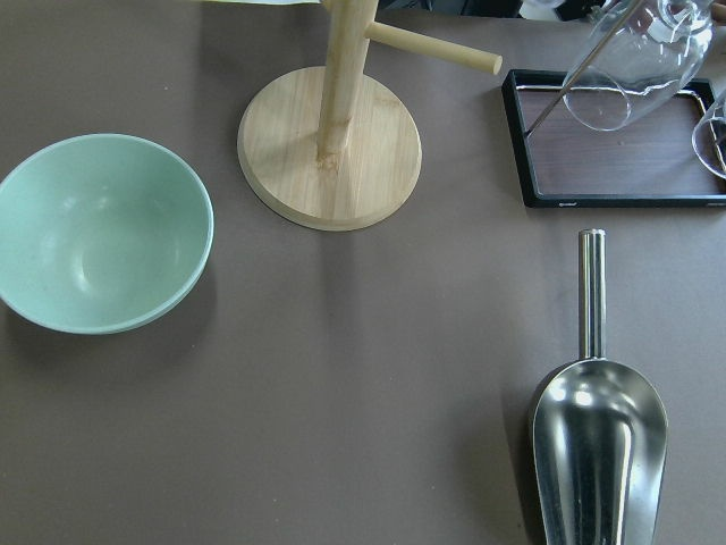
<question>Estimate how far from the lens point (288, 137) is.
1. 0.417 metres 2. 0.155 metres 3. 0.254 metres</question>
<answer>1. 0.417 metres</answer>
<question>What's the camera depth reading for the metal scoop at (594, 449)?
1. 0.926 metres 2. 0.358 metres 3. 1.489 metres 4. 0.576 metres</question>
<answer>2. 0.358 metres</answer>
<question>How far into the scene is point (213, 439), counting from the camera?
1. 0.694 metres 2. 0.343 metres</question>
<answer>2. 0.343 metres</answer>
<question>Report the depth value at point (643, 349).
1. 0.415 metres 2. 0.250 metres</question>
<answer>1. 0.415 metres</answer>
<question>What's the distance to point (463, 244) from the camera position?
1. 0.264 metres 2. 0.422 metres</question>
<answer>2. 0.422 metres</answer>
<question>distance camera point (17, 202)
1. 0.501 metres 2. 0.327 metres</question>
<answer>2. 0.327 metres</answer>
